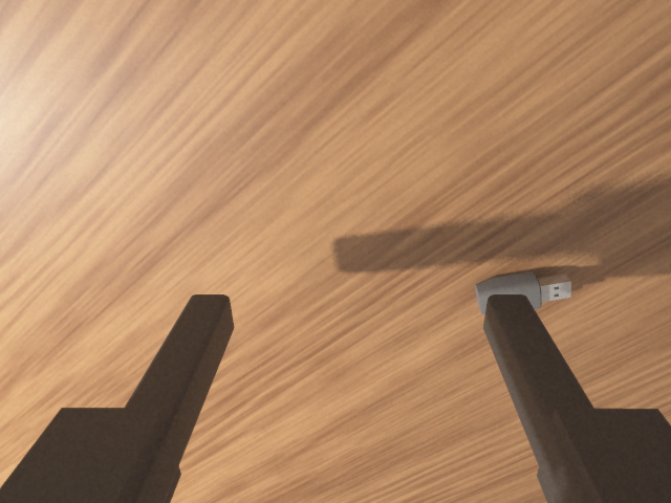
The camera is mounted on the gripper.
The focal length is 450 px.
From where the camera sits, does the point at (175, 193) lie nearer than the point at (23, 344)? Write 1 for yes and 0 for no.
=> 1
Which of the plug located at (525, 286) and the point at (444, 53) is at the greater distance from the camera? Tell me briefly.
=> My answer is the plug located at (525, 286).
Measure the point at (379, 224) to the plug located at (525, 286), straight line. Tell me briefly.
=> Looks like 6.2 cm.
